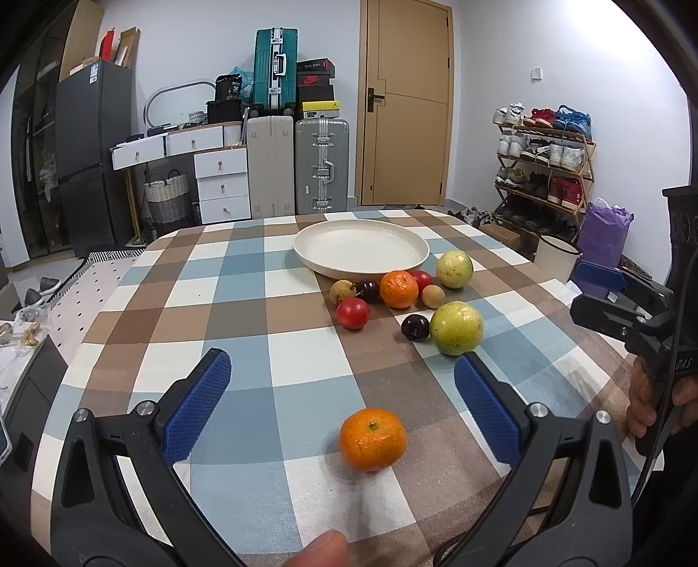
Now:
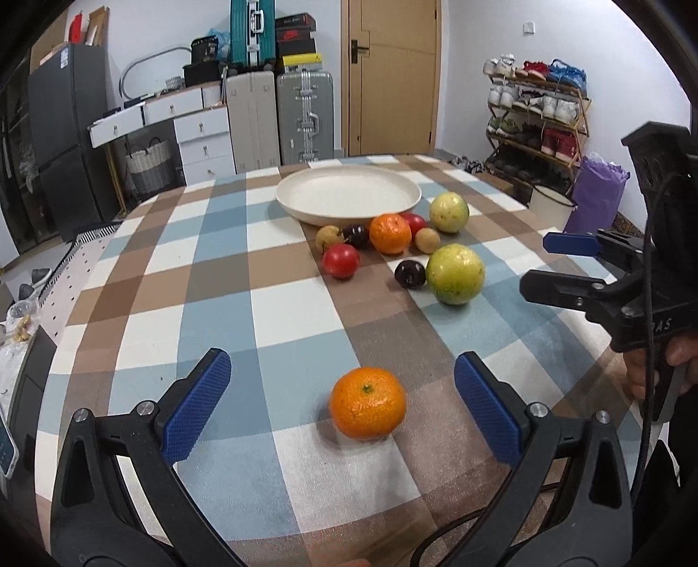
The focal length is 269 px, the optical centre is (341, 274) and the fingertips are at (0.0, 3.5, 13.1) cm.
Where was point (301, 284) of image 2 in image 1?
[315, 332]
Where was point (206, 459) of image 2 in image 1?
[219, 481]
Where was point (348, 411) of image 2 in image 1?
[355, 444]
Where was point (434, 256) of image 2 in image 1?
[438, 312]
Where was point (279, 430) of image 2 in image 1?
[290, 460]
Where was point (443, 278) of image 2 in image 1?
[445, 333]
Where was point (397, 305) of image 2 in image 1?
[402, 356]
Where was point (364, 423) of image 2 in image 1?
[369, 455]
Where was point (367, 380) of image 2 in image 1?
[373, 419]
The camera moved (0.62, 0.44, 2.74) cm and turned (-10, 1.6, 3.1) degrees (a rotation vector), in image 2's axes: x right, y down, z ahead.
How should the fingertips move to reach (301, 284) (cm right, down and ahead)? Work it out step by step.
In image 1: (315, 332)
Lens distortion: small
Without the rotation = (315, 332) rotated by (10, -1.6, -3.1) degrees = (310, 286)
Shift in x = 310 − 301 = 9 px, too small to triangulate
Depth by eye ≈ 27.9 cm
Right of the camera = (x − centre x) × depth / focal length = (301 − 341) × 27.9 / 269 = -4.1 cm
Down from the camera = (y − centre y) × depth / focal length = (284 − 274) × 27.9 / 269 = 1.0 cm
Offset = (right, down, depth) − fingertips = (-4.1, 1.0, 27.9) − (0.0, 3.5, 13.1) = (-4.1, -2.5, 14.8) cm
Is that point where the fingertips would close? no
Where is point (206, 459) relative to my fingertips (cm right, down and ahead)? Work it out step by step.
In image 1: (219, 481)
Lens distortion: too large to triangulate
Depth by eye ≈ 13.6 cm
Right of the camera ≈ -9.4 cm
Down from the camera ≈ 12.9 cm
Offset = (right, down, depth) − fingertips = (-9.4, 12.9, 13.6) − (0.0, 3.5, 13.1) = (-9.4, 9.4, 0.5) cm
Is that point where the fingertips would close? no
